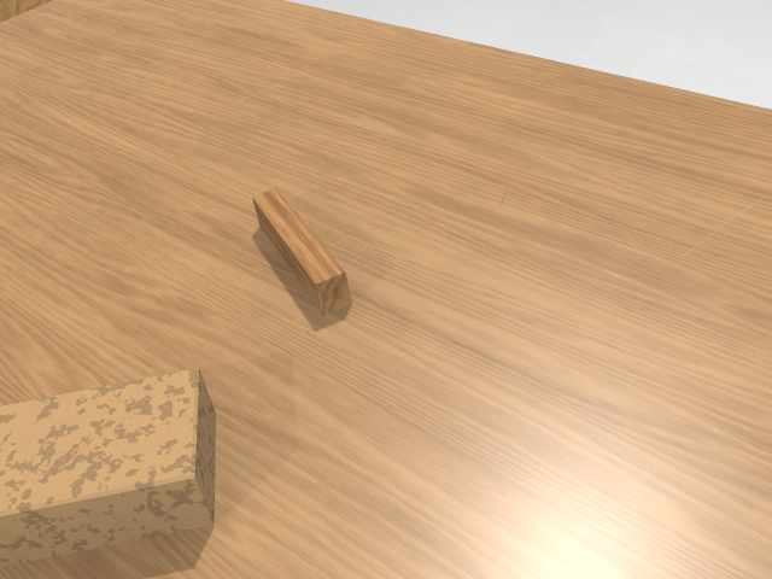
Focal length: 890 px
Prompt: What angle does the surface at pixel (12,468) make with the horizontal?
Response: 0°

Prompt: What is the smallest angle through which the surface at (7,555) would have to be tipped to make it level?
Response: 90°

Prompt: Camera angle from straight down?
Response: 52°

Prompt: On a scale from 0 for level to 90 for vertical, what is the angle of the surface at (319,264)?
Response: 0°

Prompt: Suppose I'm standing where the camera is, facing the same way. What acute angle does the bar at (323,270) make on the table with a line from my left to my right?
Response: 64°

